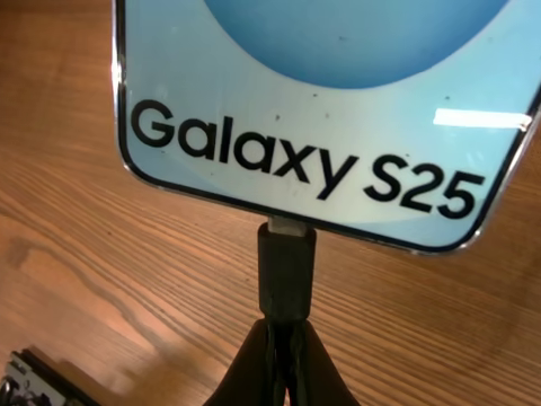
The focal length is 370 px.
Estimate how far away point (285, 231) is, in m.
0.08
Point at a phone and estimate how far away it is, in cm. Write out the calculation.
Pixel: (338, 114)
Edge pixels: (116, 126), (534, 126)
Size in pixels = 534 - 116 = 418 px
Physical size ~ 7.1 cm
Distance = focal length * physical size / size in pixels = 370 * 7.1 / 418 = 6.3 cm
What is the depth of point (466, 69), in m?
0.06
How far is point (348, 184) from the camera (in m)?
0.06
